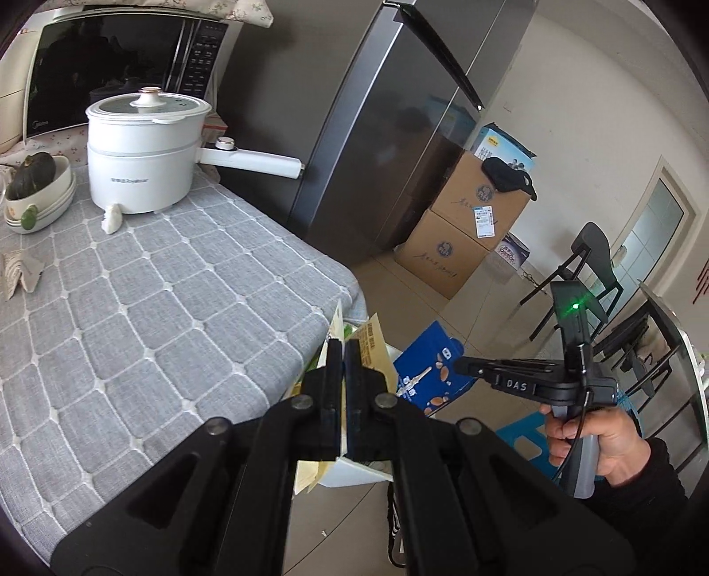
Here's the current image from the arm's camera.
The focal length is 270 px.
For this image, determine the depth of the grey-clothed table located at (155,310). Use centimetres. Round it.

approx. 25 cm

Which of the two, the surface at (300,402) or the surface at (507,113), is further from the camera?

the surface at (507,113)

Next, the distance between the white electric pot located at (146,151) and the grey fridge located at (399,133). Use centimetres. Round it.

approx. 54 cm

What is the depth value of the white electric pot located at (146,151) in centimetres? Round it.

approx. 26 cm

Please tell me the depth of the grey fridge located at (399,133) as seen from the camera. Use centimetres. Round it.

approx. 58 cm

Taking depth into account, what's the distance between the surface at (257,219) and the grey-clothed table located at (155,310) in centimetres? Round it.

approx. 25 cm

